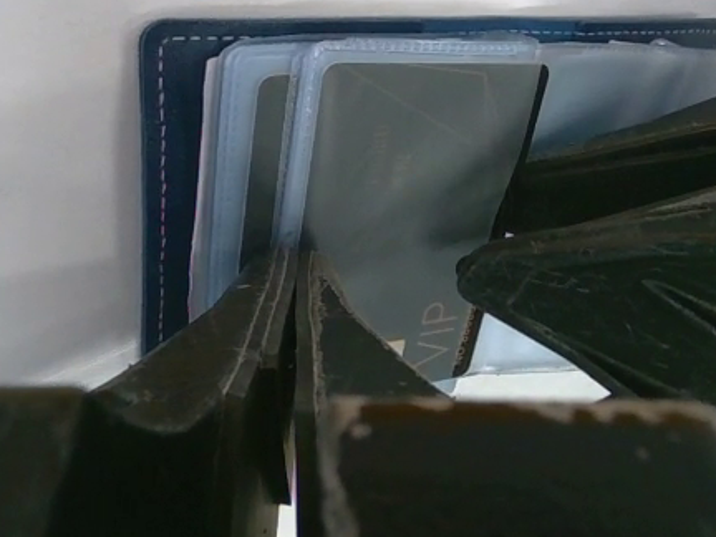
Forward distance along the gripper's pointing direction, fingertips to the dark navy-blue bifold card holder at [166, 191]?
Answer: Approx. 0.7 cm.
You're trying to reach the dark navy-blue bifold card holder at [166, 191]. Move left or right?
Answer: Left.
